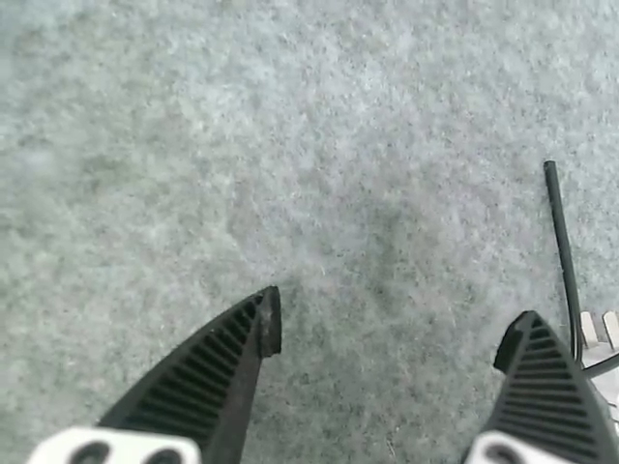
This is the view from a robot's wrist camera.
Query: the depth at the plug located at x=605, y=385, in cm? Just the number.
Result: 18.5
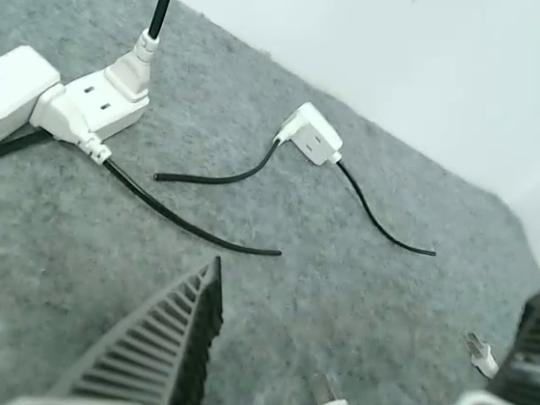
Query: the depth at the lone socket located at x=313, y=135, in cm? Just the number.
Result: 36.9
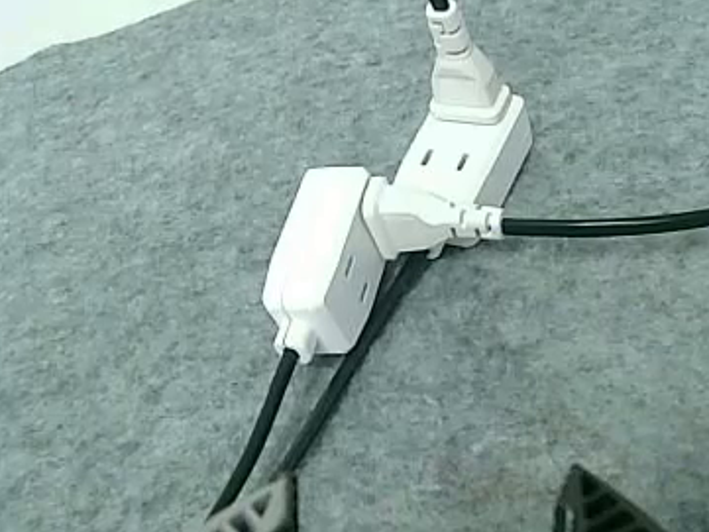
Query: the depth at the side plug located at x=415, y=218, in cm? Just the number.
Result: 24.8
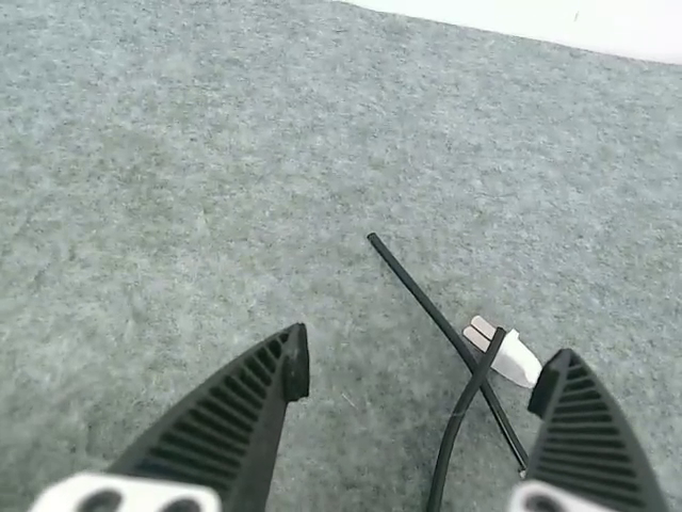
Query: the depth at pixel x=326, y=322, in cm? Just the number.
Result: 22.7
